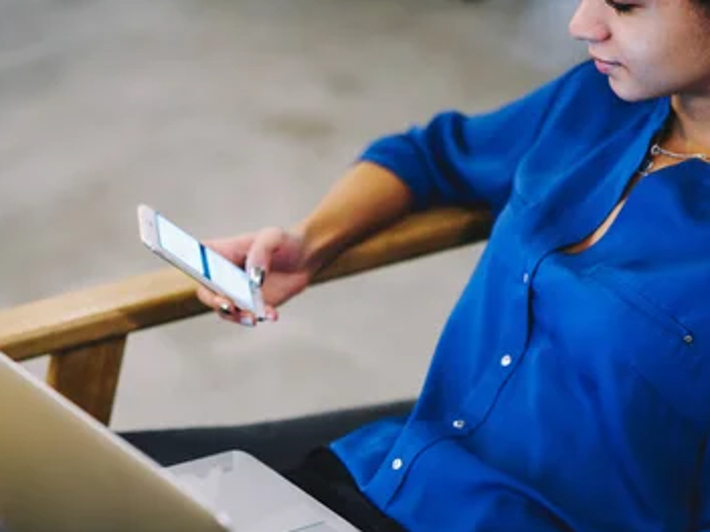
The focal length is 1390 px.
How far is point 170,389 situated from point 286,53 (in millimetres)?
1233

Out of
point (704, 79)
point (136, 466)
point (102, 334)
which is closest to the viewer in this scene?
point (136, 466)

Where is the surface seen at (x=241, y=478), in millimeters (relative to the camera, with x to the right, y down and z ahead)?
(-104, 196, 1283)

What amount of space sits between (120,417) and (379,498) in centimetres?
99

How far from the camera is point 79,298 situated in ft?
4.54

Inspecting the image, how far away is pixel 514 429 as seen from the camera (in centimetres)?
126

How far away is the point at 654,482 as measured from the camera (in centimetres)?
118

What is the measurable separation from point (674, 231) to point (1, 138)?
6.68 feet

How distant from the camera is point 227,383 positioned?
2305mm

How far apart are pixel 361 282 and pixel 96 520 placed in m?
1.58

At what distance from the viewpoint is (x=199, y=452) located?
1406 millimetres

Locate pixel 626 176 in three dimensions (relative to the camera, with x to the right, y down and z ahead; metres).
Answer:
(0.24, -0.08, 1.26)

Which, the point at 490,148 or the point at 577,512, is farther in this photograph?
the point at 490,148

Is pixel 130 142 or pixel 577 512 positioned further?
pixel 130 142

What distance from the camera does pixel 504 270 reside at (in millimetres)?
1289

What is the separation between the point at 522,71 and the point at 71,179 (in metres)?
1.07

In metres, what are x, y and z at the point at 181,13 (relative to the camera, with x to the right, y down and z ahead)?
(-0.43, -0.62, 3.46)

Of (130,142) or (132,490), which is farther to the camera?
(130,142)

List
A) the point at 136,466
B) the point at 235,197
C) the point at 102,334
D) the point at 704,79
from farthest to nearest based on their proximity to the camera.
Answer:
the point at 235,197, the point at 102,334, the point at 704,79, the point at 136,466

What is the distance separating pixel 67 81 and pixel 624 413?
7.27 ft

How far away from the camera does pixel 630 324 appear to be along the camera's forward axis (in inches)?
45.9

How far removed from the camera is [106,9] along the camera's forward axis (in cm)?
346

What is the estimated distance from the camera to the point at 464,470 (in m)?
1.27
